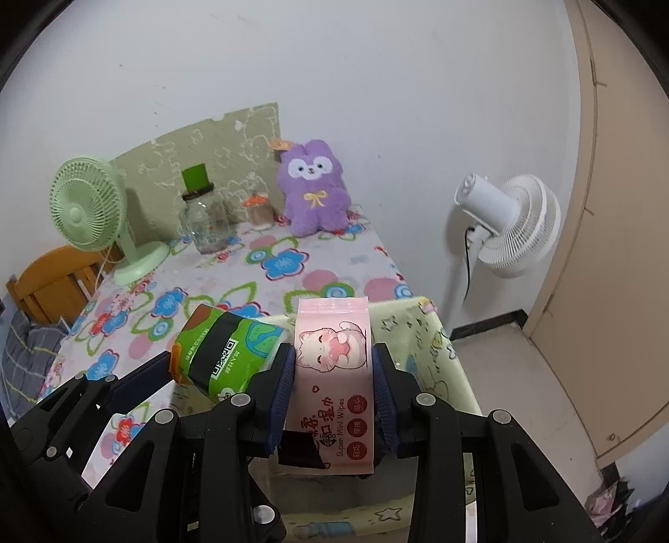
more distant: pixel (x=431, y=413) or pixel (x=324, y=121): Pixel (x=324, y=121)
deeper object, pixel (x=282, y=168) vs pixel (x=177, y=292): Pixel (x=282, y=168)
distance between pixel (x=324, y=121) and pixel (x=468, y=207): 38.6 cm
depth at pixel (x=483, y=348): 106.8 cm
